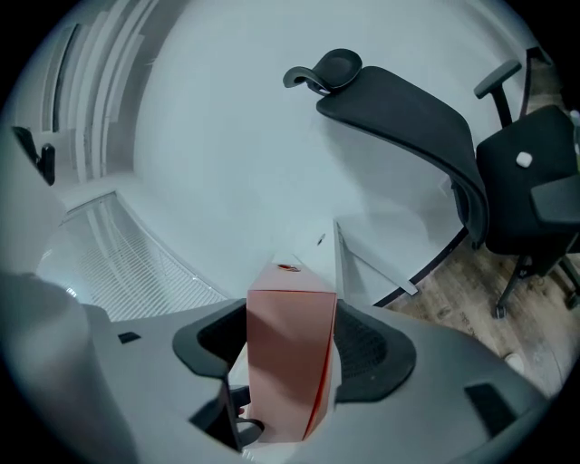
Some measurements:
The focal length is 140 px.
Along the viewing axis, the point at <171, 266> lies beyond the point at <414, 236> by 0.088 m.
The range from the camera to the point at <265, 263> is 0.894 m.
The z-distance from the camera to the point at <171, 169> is 0.759 m.
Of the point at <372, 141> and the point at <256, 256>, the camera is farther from the point at <256, 256>.
